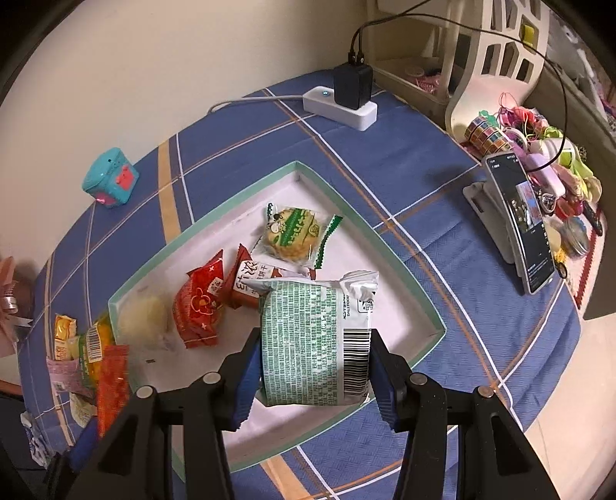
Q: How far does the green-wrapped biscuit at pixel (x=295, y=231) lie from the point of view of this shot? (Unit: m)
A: Its depth is about 0.219 m.
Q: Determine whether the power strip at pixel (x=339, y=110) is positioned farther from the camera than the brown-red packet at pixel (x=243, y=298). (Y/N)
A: Y.
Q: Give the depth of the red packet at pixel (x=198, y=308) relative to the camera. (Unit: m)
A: The red packet at pixel (x=198, y=308) sits about 0.179 m away.
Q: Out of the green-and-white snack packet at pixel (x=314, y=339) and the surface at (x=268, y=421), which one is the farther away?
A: It would be the surface at (x=268, y=421).
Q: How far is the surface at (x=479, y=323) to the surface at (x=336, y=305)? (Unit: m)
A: Around 0.187 m, point to point.
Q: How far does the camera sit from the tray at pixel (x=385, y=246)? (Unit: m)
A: 0.200 m.
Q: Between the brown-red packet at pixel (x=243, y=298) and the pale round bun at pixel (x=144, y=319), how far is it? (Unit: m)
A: Around 0.109 m, point to point.
